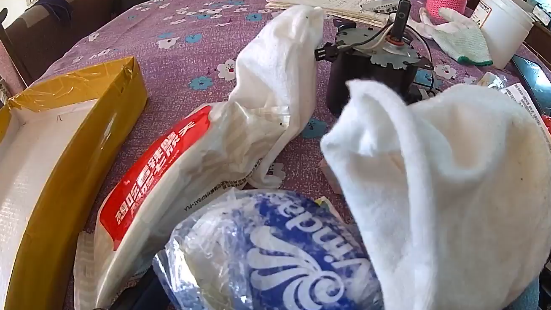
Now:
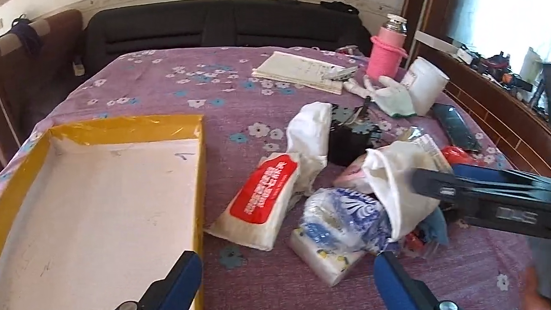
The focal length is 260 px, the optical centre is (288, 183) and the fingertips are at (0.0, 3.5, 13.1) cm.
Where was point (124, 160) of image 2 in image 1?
[61, 125]
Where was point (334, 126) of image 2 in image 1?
[328, 50]
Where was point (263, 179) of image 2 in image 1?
[154, 157]
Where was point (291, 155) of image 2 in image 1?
[215, 108]
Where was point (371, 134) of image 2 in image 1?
[414, 73]
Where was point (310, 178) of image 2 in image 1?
[253, 153]
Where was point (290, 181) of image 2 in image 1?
[179, 163]
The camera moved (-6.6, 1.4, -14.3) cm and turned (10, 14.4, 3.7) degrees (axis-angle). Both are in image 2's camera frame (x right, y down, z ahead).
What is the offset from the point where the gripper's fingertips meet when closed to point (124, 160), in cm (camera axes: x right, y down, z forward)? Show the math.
Same point in image 1: (61, 125)
Lens distortion: too large to triangulate
Estimated depth ≈ 26.5 cm
Right of the camera ≈ -19.5 cm
Down from the camera ≈ -2.8 cm
From the fingertips = (right, down, depth) - fingertips = (-19.5, -2.8, 26.5) - (0.0, 3.5, 13.1) = (-19.5, -6.3, 13.4) cm
Between the fingers? no
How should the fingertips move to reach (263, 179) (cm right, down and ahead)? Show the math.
Same point in image 1: (154, 157)
Lens distortion: noticeable, but triangulation still works here
With the camera's turn undone = (154, 157) rotated by (-10, -14.4, -3.7) degrees = (56, 215)
Parallax in x = 56 - 263 = -207 px
Pixels from centre = 56 - 288 = -232 px
Depth = (focal length · move right - pixels from centre · move ahead) / parallax = (260 · (-6.6) - (-232) · (-14.3)) / (-207) = (-1716 - 3317.6) / (-207) = -5033.6 / (-207) = 24.3 cm
Right of the camera = (x - centre x) · depth / focal length = (263 - 288) · 24.3 / 260 = -2.3 cm
Down from the camera = (y - centre y) · depth / focal length = (179 - 183) · 24.3 / 260 = -0.4 cm
From the fingertips = (right, down, depth) - fingertips = (-2.3, -0.4, 24.3) - (0.0, 3.5, 13.1) = (-2.3, -3.9, 11.2) cm
Between the fingers? no
